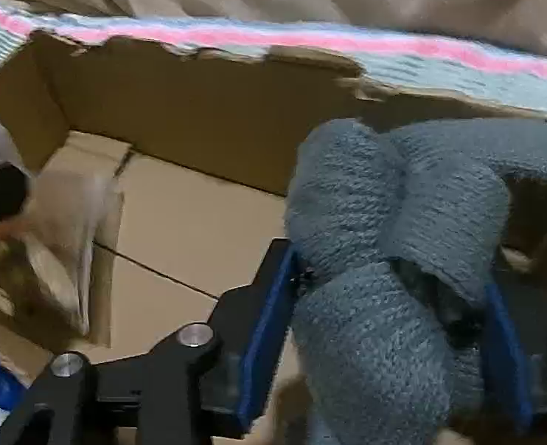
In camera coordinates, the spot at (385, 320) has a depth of 90 mm.
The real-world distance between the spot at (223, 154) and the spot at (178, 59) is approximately 46 mm.
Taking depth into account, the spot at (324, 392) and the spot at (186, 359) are 36 mm apart.
